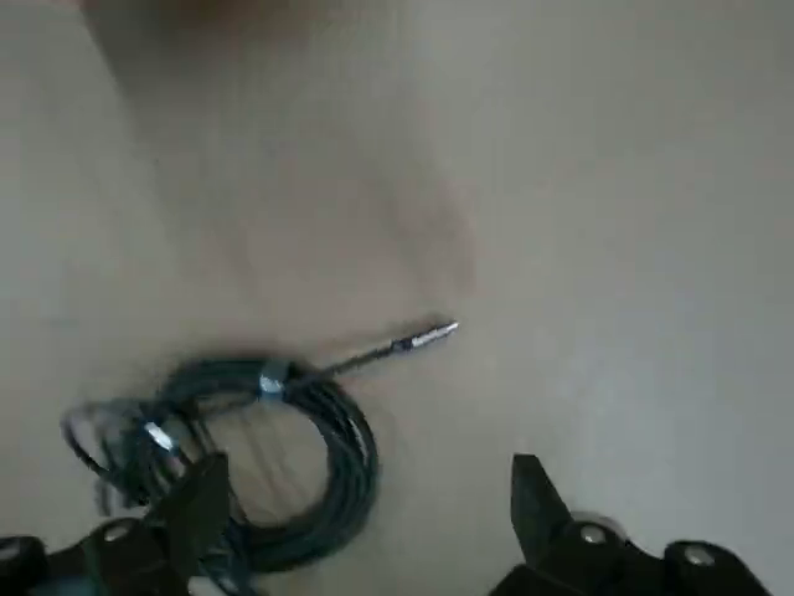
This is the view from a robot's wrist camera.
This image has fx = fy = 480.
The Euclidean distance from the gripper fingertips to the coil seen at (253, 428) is 6 in.
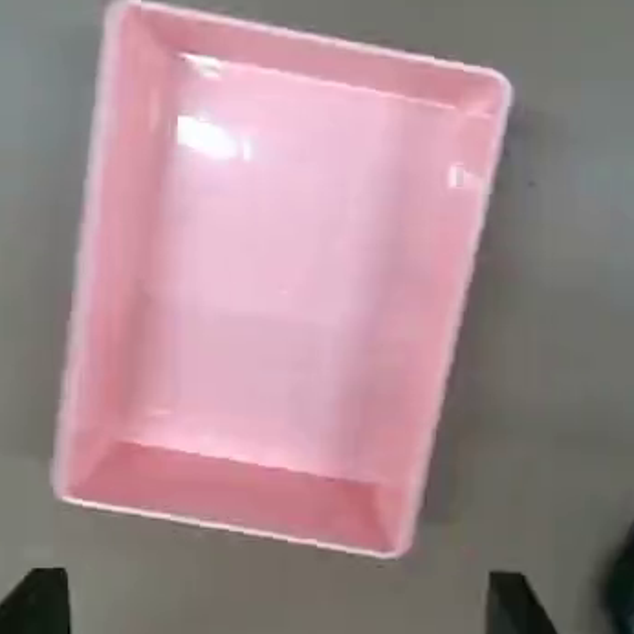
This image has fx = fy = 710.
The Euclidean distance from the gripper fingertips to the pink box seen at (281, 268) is 15 in.
